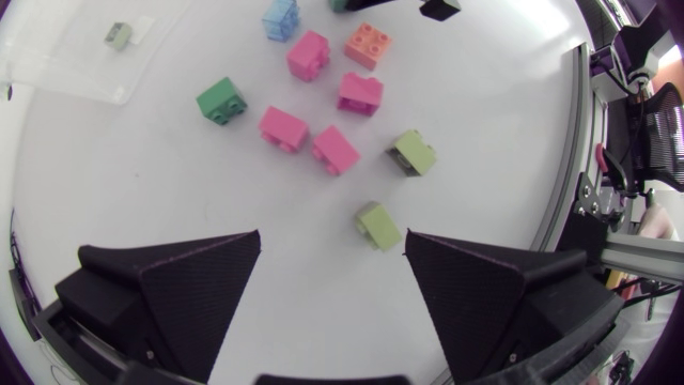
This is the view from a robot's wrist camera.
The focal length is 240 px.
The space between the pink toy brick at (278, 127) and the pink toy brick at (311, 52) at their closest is 37 mm.
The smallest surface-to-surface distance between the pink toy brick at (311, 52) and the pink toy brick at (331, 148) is 50 mm.
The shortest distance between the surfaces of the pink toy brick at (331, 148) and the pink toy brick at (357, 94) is 23 mm.
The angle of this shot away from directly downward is 5 degrees.
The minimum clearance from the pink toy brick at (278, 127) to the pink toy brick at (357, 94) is 32 mm.
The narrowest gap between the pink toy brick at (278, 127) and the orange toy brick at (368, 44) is 77 mm.
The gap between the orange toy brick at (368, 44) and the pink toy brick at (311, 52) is 16 mm.
